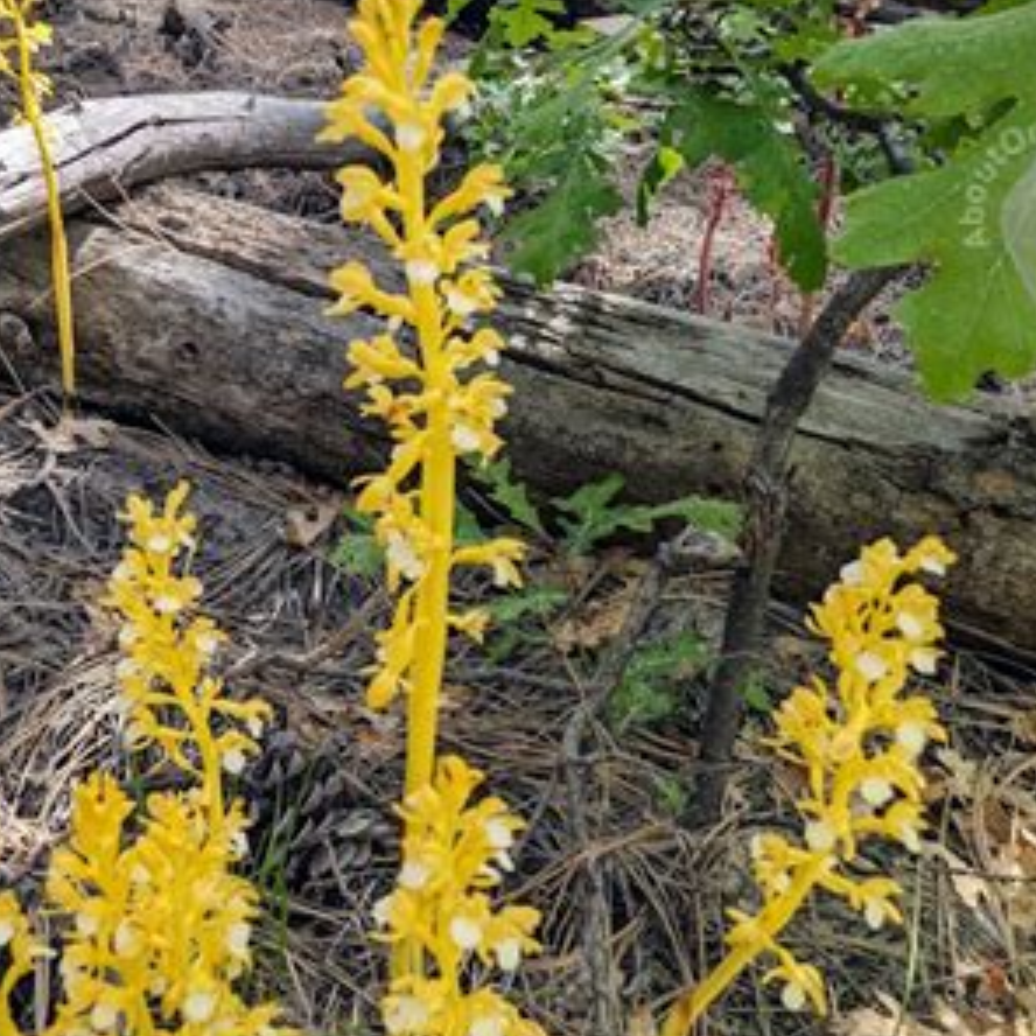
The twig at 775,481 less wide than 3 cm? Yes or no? yes
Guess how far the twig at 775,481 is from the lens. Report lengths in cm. Around 52.4 cm.
